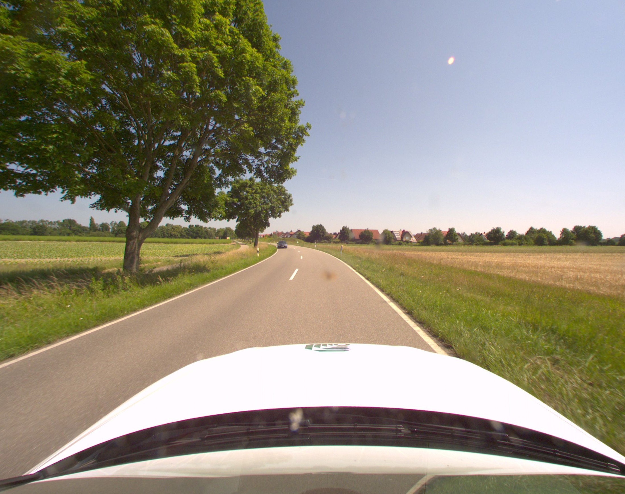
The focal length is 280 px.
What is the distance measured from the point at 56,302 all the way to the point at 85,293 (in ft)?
4.65

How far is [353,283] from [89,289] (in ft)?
26.7

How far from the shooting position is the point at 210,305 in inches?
263

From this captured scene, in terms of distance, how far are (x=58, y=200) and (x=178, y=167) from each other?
3.76m

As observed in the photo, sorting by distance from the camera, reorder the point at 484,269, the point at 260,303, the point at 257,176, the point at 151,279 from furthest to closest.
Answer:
1. the point at 484,269
2. the point at 257,176
3. the point at 151,279
4. the point at 260,303

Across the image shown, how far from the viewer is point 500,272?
15257mm

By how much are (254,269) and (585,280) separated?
16.1 m

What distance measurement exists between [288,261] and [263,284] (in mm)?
10305

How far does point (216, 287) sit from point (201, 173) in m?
6.01

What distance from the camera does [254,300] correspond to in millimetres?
7221

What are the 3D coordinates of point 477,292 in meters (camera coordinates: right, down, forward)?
(4.84, 1.31, 7.93)

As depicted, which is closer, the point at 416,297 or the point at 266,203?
the point at 416,297

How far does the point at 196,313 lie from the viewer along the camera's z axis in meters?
5.97

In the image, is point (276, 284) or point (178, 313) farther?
point (276, 284)

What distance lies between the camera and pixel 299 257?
24.2 metres

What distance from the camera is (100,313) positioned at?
225 inches

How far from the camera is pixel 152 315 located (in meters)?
6.02

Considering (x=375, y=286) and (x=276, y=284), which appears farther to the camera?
(x=276, y=284)

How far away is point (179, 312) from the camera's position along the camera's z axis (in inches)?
242

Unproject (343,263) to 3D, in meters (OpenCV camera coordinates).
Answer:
(1.98, 1.01, 17.30)

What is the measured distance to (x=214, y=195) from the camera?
50.4 feet

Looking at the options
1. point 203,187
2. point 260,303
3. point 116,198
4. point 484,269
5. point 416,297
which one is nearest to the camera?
point 416,297

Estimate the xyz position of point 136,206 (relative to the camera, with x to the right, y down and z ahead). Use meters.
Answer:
(-6.79, -1.55, 10.89)
